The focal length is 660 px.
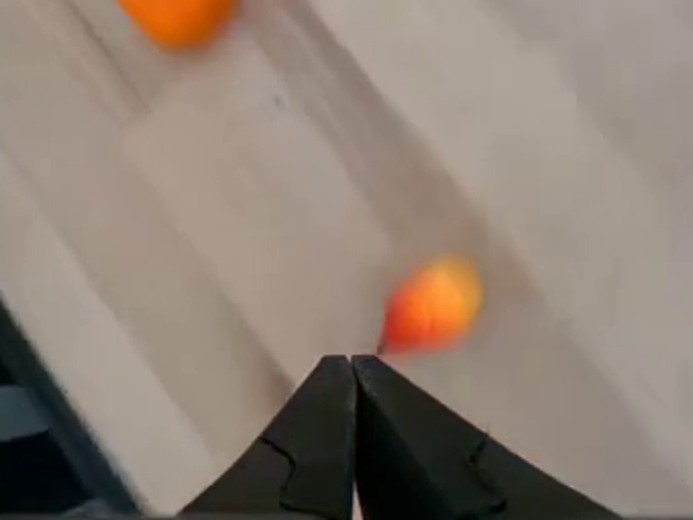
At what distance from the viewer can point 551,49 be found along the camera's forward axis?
213mm

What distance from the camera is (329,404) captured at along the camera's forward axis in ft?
0.276

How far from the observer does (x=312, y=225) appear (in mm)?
239

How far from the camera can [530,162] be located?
21.8cm

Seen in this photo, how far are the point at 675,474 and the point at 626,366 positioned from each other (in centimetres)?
3.8

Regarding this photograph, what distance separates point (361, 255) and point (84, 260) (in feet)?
0.388

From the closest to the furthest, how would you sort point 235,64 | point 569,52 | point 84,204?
point 569,52, point 235,64, point 84,204

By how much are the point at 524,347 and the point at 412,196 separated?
0.207 feet

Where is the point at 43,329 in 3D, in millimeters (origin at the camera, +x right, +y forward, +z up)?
(-133, 275, -30)

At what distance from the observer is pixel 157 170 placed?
0.825ft

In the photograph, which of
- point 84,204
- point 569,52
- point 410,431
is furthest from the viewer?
point 84,204

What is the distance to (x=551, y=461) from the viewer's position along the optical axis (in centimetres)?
22.9

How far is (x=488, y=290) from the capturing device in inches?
8.94

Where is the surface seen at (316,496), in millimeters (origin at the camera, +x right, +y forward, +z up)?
(-3, 60, -22)

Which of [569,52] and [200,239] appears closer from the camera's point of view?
[569,52]

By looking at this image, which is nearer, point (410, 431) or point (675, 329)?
point (410, 431)

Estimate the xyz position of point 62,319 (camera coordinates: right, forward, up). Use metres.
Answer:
(-0.123, 0.272, -0.026)

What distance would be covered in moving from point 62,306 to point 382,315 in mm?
139

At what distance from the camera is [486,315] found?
8.98 inches

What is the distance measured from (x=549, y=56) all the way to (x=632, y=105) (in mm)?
29

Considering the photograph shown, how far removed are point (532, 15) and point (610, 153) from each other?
0.050 metres

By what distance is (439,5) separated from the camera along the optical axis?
219 millimetres

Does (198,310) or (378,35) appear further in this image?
(198,310)
